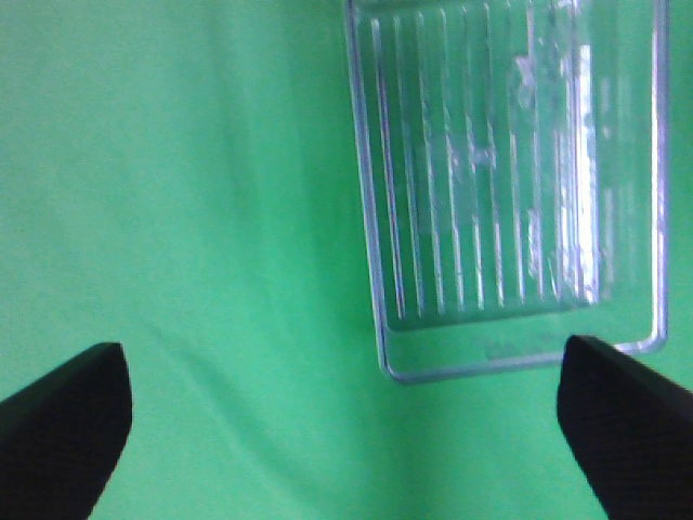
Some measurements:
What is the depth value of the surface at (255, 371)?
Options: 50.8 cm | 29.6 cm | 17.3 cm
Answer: 29.6 cm
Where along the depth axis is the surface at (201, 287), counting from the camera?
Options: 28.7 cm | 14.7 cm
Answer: 28.7 cm
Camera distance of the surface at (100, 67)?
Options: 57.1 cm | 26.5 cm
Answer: 26.5 cm
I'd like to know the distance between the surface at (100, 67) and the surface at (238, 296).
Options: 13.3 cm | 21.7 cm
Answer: 13.3 cm
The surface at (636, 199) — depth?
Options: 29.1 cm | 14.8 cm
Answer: 29.1 cm
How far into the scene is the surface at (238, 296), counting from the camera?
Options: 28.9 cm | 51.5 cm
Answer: 28.9 cm
